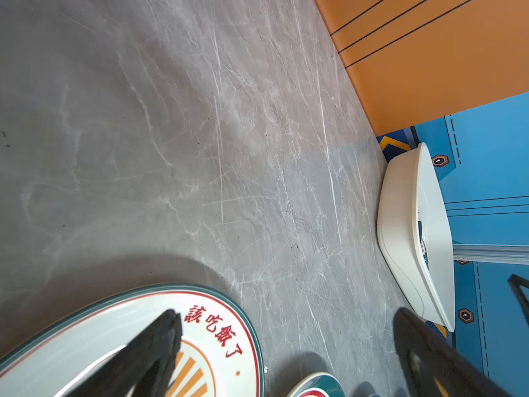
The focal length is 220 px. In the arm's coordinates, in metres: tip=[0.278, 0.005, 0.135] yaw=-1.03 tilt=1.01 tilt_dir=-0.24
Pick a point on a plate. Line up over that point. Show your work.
Plate: pixel (219, 357)
Spot straight below the gripper: (177, 288)
Offset right in the image ≈ 0.044 m
Offset up in the image ≈ -0.060 m
Image right, in the arm's axes = (cos(yaw), sin(yaw)) = (cos(-1.03), sin(-1.03)) = (0.515, -0.857)
Image up, in the arm's axes = (-sin(yaw), cos(yaw)) = (0.857, 0.515)
Move = offset right × image right + offset up × image up = 0.044 × (0.515, -0.857) + (-0.060) × (0.857, 0.515) = (-0.029, -0.069) m
Goal = tip + move = (0.278, 0.005) + (-0.029, -0.069) = (0.249, -0.064) m
Length of the move = √((-0.029)² + (-0.069)²) = 0.075 m
Already lined up (within 0.02 m)? 0.075 ≥ 0.02, so no
